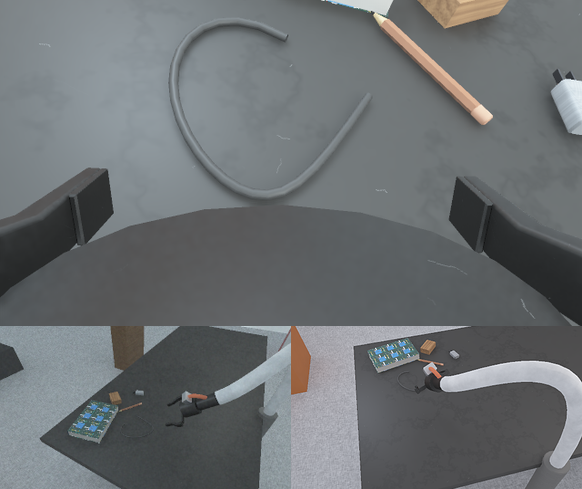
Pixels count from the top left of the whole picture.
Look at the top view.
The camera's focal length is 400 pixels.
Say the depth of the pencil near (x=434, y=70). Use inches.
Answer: around 12.6in
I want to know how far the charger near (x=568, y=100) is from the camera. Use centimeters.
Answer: around 32.3cm
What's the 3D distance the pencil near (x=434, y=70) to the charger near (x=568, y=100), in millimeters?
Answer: around 112mm
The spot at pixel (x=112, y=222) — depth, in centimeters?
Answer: around 21.4cm
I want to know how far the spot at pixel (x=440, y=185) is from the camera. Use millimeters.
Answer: around 270mm
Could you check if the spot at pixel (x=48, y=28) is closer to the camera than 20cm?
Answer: no
